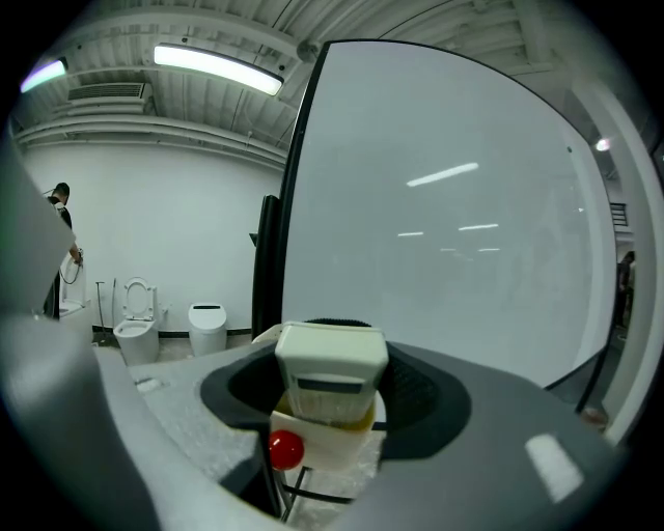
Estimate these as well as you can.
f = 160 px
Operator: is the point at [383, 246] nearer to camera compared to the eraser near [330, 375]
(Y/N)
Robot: N
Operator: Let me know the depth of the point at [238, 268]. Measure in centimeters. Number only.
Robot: 197
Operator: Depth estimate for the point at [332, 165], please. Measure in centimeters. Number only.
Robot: 18
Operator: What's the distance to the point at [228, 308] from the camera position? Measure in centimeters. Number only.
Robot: 190
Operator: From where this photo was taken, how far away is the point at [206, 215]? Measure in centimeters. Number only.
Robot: 167
